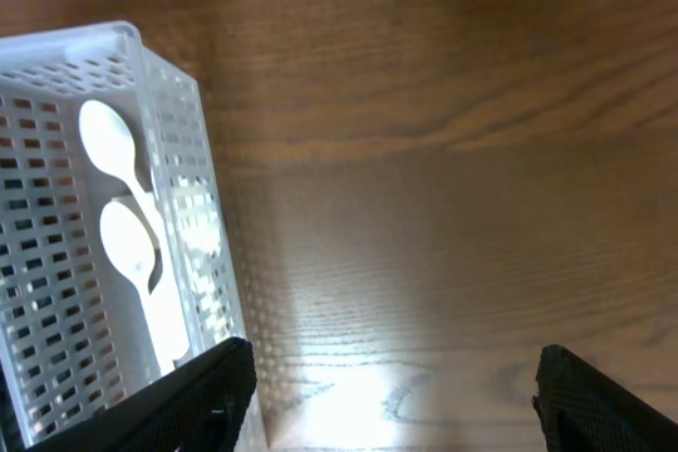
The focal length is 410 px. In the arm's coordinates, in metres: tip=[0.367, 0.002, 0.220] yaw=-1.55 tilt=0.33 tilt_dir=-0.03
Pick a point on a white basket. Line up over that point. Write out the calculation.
White basket: pixel (72, 334)
Where the gripper would land: (389, 239)
Gap right in the picture ≈ -0.229 m
Gap up in the picture ≈ -0.066 m
Picture right, in the arm's axes = (cos(yaw), sin(yaw)) = (cos(-1.55), sin(-1.55)) = (0.021, -1.000)
Picture up, in the arm's axes = (-sin(yaw), cos(yaw)) = (1.000, 0.021)
Move = gap right × picture right + gap up × picture up = -0.229 × (0.021, -1.000) + (-0.066) × (1.000, 0.021) = (-0.071, 0.228) m
Goal = tip + move = (0.367, 0.002) + (-0.071, 0.228) = (0.296, 0.230) m
Length of the move = √((-0.071)² + 0.228²) = 0.239 m
Lined up already (within 0.02 m)? 0.239 ≥ 0.02, so no
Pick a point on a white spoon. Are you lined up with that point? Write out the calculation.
White spoon: pixel (124, 236)
Where the gripper would land: (389, 239)
Gap right in the picture ≈ -0.203 m
Gap up in the picture ≈ 0.002 m
Picture right, in the arm's axes = (cos(yaw), sin(yaw)) = (cos(-1.55), sin(-1.55)) = (0.021, -1.000)
Picture up, in the arm's axes = (-sin(yaw), cos(yaw)) = (1.000, 0.021)
Move = gap right × picture right + gap up × picture up = -0.203 × (0.021, -1.000) + 0.002 × (1.000, 0.021) = (-0.002, 0.203) m
Goal = tip + move = (0.367, 0.002) + (-0.002, 0.203) = (0.365, 0.205) m
Length of the move = √((-0.002)² + 0.203²) = 0.203 m
Lined up (within 0.02 m)? 0.203 ≥ 0.02, so no
